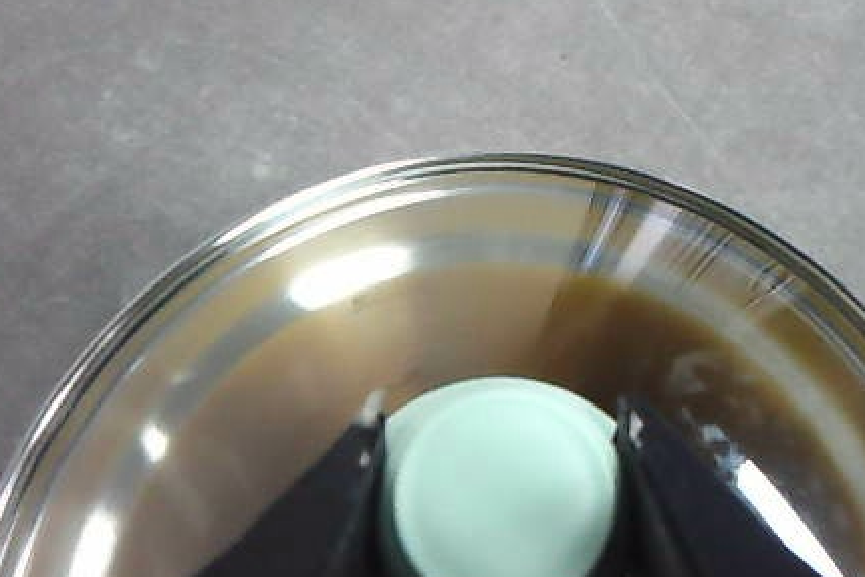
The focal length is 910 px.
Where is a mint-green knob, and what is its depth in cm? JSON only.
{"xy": [499, 501], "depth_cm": 10.5}
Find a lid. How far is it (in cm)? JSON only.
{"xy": [601, 283], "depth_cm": 18.8}
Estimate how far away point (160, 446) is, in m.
0.168
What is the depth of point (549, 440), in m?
0.109
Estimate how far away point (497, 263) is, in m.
0.187
